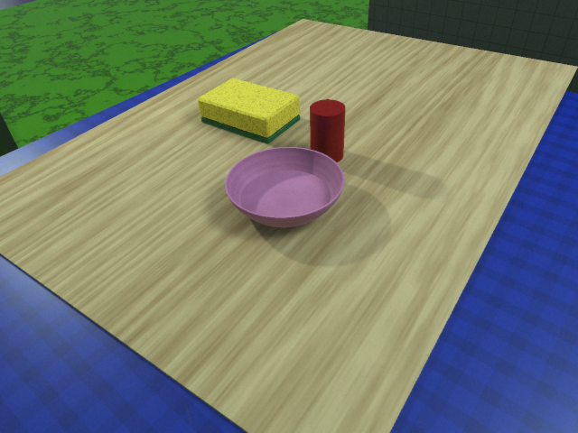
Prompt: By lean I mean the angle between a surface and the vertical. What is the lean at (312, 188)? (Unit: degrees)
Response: 90

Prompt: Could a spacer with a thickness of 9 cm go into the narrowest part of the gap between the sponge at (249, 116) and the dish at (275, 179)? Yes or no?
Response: no

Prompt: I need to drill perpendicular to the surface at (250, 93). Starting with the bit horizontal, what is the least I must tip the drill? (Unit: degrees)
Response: 90

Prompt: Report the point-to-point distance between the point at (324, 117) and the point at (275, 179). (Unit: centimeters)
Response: 6

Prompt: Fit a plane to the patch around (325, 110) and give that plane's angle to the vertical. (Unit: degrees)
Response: 90

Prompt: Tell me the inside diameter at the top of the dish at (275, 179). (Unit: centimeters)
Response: 9

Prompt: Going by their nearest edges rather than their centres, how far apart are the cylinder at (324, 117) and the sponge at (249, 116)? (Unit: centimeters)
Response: 4

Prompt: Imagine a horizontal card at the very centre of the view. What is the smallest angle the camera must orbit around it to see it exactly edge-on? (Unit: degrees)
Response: 41

